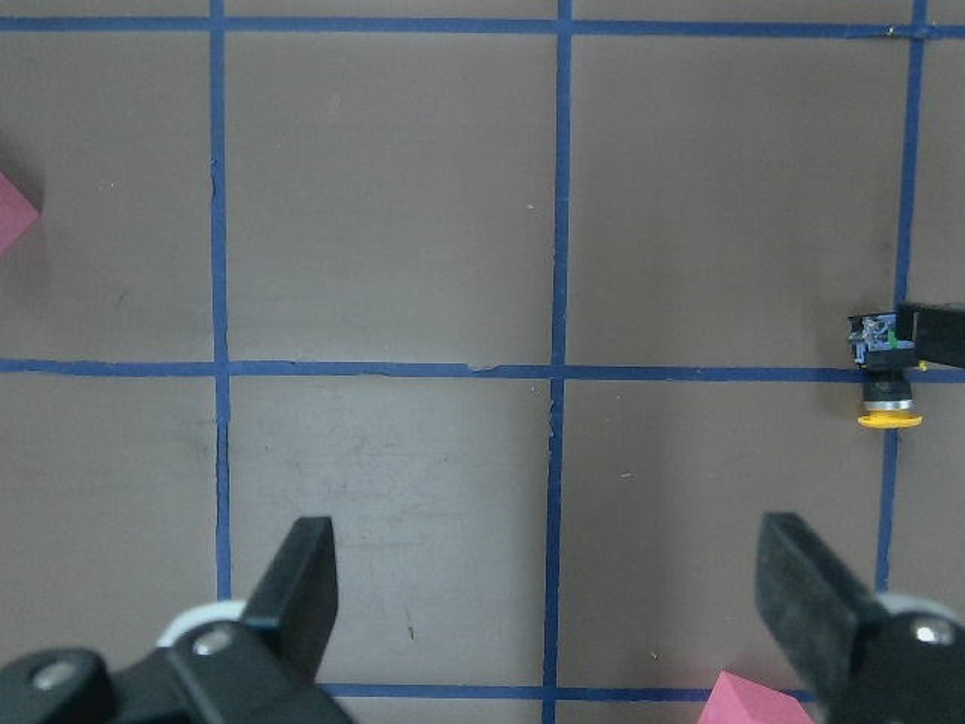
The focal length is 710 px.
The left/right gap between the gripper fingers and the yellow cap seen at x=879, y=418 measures 24.4 cm right.
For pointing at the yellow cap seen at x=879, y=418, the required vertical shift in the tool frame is down.
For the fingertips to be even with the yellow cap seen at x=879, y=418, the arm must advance 32.0 cm.
